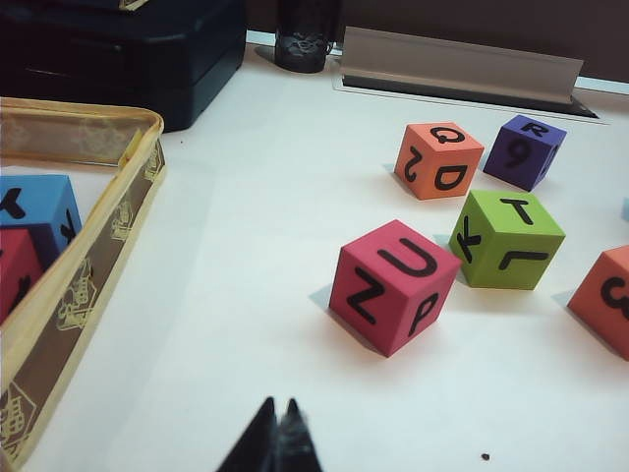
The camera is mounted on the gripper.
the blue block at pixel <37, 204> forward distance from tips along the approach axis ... 15.6 centimetres
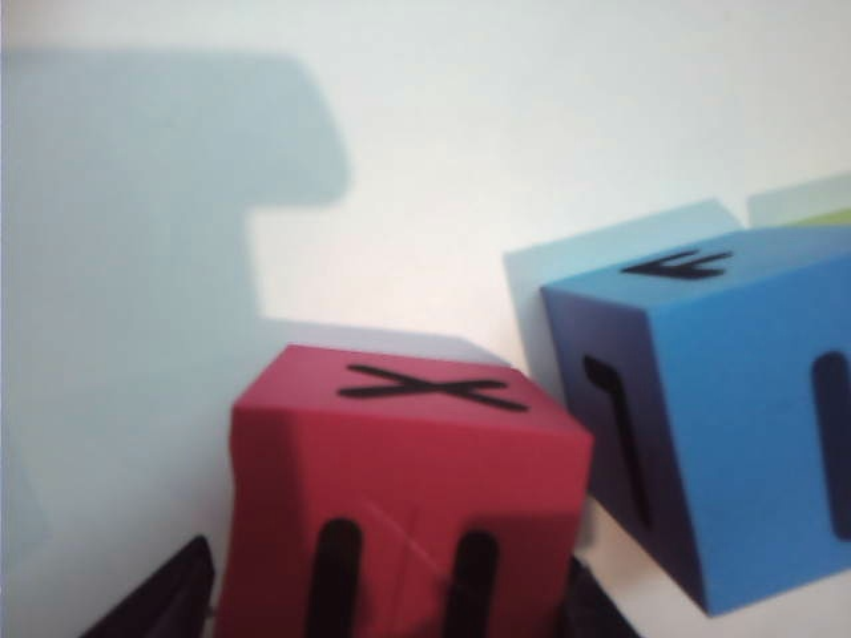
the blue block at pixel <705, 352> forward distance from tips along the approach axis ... 1.0 centimetres
